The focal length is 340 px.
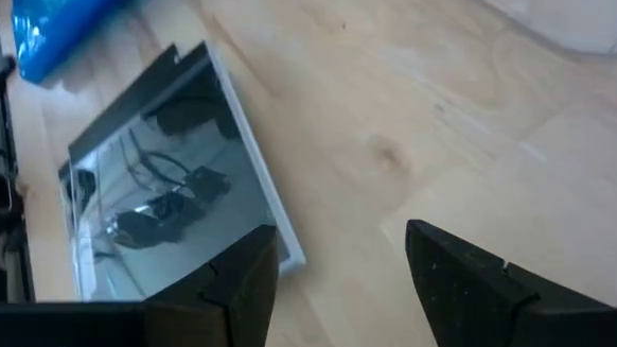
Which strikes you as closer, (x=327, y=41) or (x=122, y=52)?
(x=327, y=41)

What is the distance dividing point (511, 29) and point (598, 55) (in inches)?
1.40

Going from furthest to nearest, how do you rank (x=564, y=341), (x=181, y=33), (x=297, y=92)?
(x=181, y=33) > (x=297, y=92) > (x=564, y=341)

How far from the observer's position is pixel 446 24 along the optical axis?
0.17 metres

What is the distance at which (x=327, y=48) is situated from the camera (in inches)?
7.92

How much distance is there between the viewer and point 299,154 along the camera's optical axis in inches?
7.42

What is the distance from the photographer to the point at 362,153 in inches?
6.78

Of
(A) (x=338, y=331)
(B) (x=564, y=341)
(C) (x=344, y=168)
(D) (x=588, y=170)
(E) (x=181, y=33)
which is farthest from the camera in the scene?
(E) (x=181, y=33)

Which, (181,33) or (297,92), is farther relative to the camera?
(181,33)

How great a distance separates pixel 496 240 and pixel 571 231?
0.03m

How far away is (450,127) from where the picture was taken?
0.16 meters

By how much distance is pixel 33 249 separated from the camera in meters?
0.28

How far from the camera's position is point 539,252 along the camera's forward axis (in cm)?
12.8

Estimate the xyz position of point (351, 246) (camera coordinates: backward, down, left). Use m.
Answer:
(-0.161, 0.034, -0.020)

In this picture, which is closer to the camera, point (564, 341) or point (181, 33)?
point (564, 341)

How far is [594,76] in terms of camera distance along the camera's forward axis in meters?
0.14

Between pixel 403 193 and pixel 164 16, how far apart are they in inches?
9.78

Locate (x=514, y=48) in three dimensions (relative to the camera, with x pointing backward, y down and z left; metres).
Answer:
(-0.153, -0.056, -0.092)

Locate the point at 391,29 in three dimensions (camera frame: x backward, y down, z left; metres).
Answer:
(-0.185, -0.077, -0.045)

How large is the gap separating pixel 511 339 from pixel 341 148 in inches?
4.99

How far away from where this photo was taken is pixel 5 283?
0.923 feet

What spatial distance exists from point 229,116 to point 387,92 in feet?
0.27

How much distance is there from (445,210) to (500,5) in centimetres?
10.1
